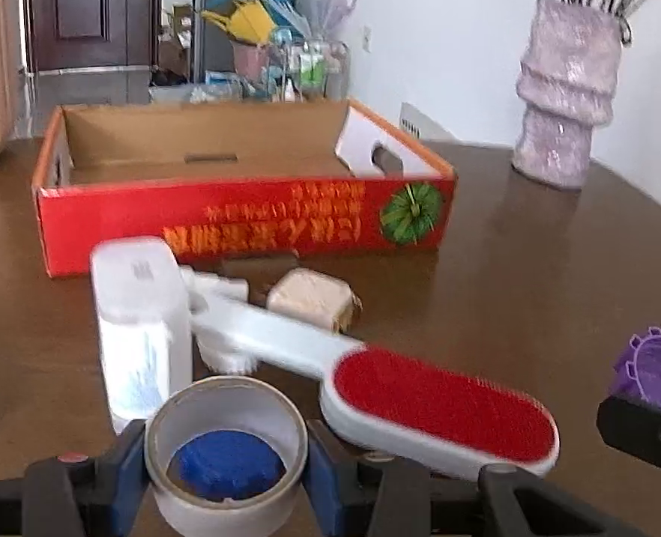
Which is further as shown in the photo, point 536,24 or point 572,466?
point 536,24

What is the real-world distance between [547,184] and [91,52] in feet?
15.062

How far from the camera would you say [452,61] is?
54.96 inches

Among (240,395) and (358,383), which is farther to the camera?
(358,383)

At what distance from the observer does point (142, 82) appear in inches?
157.42

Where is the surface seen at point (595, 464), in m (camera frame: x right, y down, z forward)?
(0.162, 0.112, 0.293)

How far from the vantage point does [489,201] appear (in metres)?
0.618

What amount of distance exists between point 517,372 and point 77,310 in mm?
299

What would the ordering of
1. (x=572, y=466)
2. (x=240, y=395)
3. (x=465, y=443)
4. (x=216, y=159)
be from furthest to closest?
(x=216, y=159)
(x=572, y=466)
(x=465, y=443)
(x=240, y=395)

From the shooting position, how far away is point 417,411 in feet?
0.892

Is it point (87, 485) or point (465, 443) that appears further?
point (465, 443)

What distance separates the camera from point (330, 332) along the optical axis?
0.329 meters

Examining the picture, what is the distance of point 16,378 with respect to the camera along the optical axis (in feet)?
0.935

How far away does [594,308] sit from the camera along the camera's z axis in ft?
1.475

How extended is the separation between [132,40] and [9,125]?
438.4 centimetres

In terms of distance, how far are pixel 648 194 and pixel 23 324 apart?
86.0 cm

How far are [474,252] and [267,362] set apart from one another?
248mm

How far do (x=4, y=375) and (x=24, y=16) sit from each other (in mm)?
4857

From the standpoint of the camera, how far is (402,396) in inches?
10.98

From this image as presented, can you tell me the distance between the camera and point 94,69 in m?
4.335

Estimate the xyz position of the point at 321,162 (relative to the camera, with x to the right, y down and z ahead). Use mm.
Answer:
(-9, -122, 640)

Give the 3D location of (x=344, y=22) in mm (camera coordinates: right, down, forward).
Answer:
(88, -1018, 2176)

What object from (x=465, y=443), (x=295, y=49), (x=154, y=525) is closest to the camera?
(x=154, y=525)
